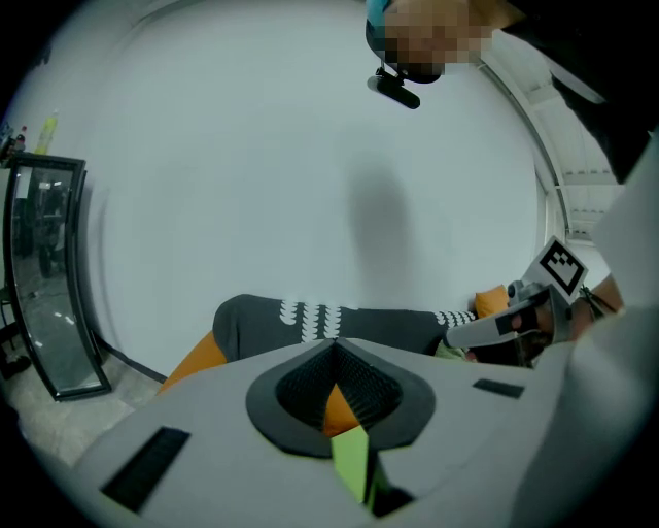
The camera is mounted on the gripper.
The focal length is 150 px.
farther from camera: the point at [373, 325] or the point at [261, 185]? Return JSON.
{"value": "point at [373, 325]"}
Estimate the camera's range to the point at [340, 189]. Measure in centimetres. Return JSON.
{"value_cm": 45.2}
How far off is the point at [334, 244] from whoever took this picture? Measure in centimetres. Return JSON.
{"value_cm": 47.5}
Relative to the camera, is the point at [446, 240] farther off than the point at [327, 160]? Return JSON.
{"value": true}
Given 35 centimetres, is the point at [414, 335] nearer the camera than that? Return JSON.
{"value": false}
